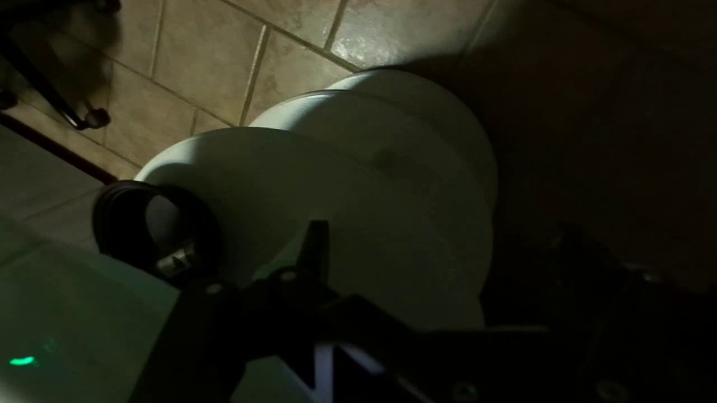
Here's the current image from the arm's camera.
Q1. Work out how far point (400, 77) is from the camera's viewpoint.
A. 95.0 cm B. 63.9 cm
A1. A. 95.0 cm

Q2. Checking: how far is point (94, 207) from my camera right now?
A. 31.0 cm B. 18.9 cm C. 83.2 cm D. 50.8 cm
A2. D. 50.8 cm

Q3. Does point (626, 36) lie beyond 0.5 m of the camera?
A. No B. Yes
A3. B. Yes

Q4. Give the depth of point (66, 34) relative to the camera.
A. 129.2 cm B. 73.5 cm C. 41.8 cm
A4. A. 129.2 cm

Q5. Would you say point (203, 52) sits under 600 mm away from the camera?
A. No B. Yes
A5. A. No

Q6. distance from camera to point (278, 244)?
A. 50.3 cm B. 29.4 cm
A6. A. 50.3 cm

